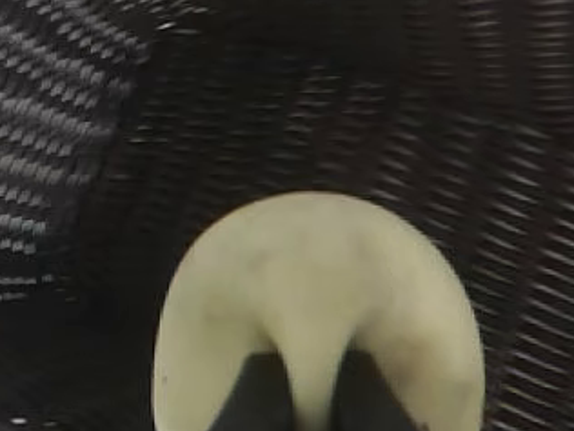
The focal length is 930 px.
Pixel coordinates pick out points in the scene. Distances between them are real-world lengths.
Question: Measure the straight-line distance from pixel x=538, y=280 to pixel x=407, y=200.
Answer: 5.2 centimeters

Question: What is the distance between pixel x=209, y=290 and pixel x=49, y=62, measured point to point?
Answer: 23.6 centimeters

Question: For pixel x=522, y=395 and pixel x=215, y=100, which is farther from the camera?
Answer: Pixel x=215, y=100

